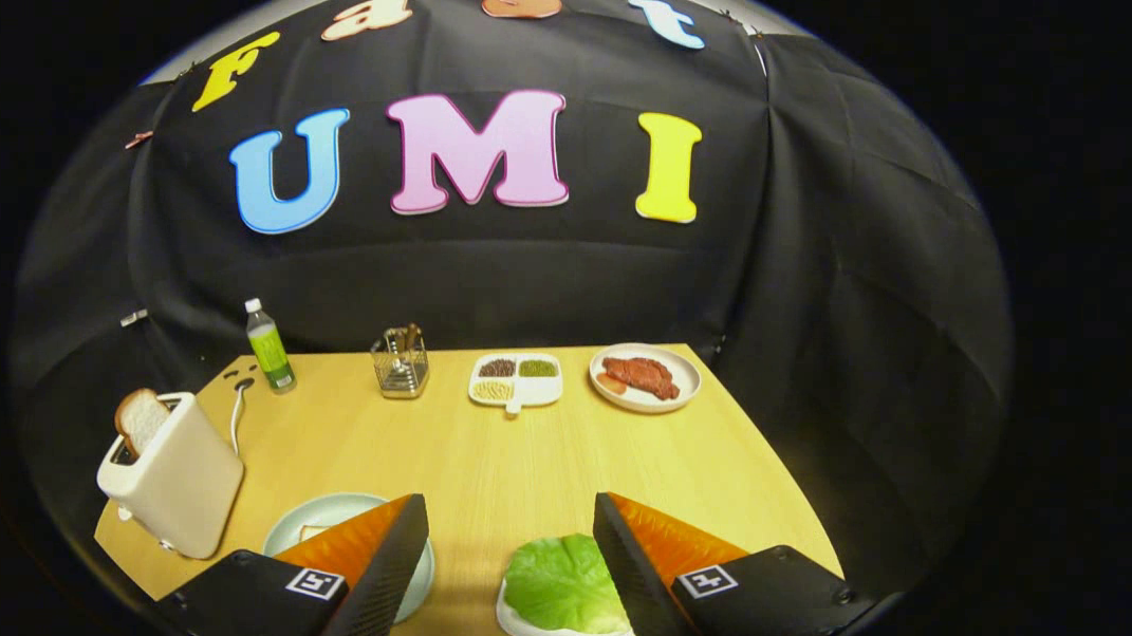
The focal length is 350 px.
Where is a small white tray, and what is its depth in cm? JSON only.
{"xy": [538, 390], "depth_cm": 56.5}
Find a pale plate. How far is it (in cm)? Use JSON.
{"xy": [637, 400], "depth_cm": 52.5}
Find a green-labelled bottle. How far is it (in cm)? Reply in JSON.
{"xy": [261, 332], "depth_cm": 53.2}
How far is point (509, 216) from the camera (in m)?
0.65
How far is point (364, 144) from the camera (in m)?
0.54
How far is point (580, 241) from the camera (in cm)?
68.0
